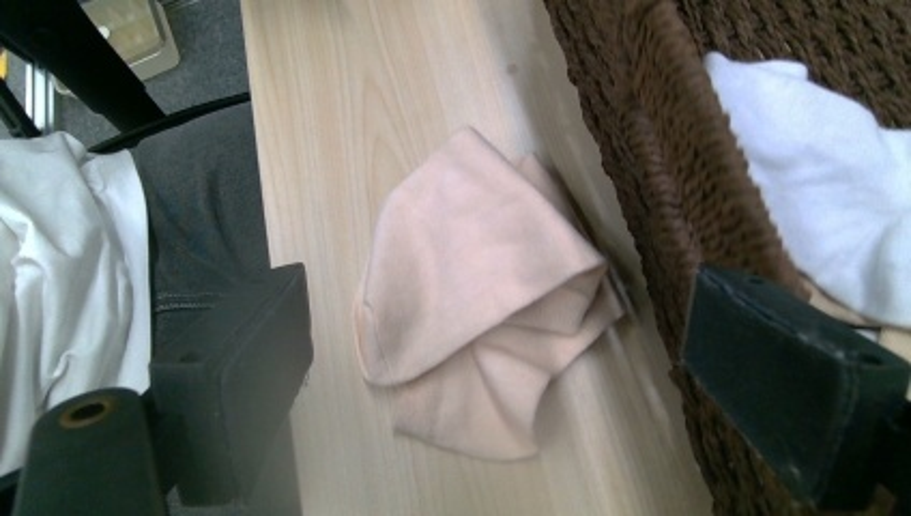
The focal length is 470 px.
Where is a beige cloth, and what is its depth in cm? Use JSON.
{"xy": [484, 304], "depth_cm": 18.9}
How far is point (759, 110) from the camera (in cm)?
19.8
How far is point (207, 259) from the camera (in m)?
0.34
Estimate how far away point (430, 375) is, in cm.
21.1
